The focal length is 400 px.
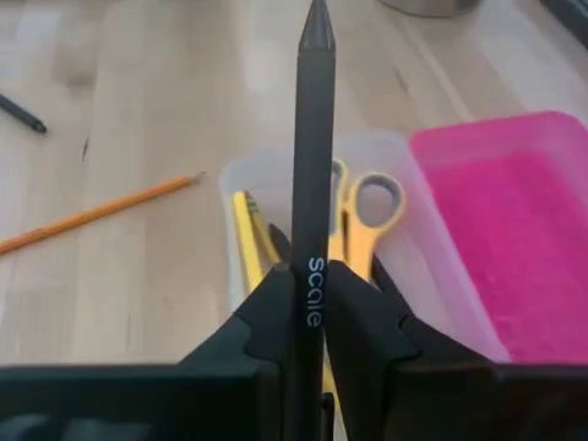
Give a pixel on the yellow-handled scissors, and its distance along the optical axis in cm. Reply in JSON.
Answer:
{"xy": [354, 208], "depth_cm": 27.0}

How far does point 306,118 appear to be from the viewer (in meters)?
0.10

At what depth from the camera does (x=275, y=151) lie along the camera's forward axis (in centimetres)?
28.5

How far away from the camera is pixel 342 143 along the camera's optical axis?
0.956 ft

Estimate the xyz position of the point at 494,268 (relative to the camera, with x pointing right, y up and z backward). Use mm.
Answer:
(134, -33, -273)

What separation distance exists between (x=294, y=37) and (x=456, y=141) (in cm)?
20.8

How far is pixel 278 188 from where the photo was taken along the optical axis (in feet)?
0.99

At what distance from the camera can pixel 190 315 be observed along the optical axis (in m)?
0.25

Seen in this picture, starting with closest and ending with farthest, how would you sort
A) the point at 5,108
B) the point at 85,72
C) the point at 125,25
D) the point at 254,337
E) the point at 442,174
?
the point at 254,337
the point at 442,174
the point at 5,108
the point at 85,72
the point at 125,25

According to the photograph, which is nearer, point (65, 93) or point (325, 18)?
point (325, 18)

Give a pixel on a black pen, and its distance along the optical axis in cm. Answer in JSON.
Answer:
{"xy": [311, 147], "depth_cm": 10.3}

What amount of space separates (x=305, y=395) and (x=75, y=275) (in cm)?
22.6

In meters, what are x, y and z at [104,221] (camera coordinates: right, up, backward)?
(-0.143, 0.000, -0.292)

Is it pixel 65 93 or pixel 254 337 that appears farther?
pixel 65 93

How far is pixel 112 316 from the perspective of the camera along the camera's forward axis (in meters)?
0.25

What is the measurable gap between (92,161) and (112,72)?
0.12 m

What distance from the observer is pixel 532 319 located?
255 mm

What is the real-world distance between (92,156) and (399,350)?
33.0 cm

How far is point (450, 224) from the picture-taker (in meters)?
0.29
